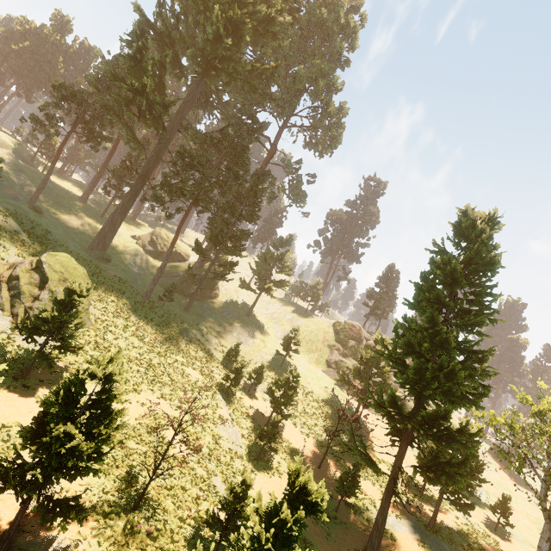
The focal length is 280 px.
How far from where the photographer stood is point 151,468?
1420 cm

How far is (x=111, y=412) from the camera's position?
8.59 meters

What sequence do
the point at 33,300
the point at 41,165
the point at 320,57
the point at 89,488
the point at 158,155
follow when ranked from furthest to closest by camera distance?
the point at 41,165 > the point at 320,57 > the point at 158,155 > the point at 33,300 > the point at 89,488

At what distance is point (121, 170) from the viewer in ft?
153

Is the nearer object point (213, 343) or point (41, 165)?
point (213, 343)

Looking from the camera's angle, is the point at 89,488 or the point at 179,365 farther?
the point at 179,365

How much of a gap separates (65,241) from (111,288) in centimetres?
893

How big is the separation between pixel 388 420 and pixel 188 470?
12468mm

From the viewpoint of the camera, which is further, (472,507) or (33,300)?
(472,507)

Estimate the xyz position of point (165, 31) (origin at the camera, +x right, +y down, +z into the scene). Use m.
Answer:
(-14.54, -32.34, 36.50)

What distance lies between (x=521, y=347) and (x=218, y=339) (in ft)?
280

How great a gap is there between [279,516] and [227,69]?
44.5 meters

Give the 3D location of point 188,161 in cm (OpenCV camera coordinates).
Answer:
(-1144, -1509, 3644)

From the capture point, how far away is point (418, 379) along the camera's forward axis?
1722cm

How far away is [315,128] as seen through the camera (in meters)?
48.2

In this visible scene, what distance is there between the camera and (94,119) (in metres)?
38.5

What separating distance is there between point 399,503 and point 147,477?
21243mm

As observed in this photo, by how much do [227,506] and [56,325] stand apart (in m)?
12.7

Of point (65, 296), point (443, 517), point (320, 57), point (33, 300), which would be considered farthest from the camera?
point (320, 57)

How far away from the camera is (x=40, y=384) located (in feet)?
52.4

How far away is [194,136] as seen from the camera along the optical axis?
1607 inches

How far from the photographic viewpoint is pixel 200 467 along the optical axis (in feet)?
54.1

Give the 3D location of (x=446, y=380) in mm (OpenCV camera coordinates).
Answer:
(10351, 6388, 16688)
